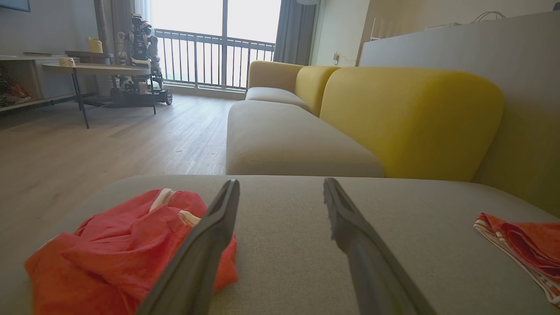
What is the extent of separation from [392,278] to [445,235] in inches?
15.62

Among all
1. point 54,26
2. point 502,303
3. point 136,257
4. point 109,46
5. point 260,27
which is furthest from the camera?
point 260,27

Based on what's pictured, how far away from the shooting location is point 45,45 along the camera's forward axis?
2.044 meters

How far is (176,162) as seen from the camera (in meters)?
1.345

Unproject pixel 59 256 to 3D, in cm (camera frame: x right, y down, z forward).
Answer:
(-23.2, 9.4, 21.2)

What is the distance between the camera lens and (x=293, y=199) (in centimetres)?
40.8

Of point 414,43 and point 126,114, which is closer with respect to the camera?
point 414,43

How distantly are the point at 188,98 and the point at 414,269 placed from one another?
3.719m

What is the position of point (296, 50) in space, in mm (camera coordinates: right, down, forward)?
(277, -1944, 3524)

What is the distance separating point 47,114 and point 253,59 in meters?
2.865

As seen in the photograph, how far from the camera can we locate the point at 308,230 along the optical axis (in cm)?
33.0

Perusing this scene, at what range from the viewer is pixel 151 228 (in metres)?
0.253

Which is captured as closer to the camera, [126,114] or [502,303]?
[502,303]

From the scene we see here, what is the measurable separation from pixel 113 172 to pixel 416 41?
1.822 metres

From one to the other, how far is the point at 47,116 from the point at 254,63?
224.1 cm

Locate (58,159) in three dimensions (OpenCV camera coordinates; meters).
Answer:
(-1.286, -0.045, 1.184)

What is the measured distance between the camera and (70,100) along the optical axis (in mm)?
2386

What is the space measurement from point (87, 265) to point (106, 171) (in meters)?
1.218

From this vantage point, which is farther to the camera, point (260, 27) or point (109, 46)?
point (260, 27)

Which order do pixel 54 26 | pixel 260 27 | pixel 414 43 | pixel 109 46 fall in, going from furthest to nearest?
pixel 260 27, pixel 109 46, pixel 54 26, pixel 414 43

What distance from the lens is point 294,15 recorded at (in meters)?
3.331

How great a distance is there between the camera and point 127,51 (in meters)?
2.353

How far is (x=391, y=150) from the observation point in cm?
82.6
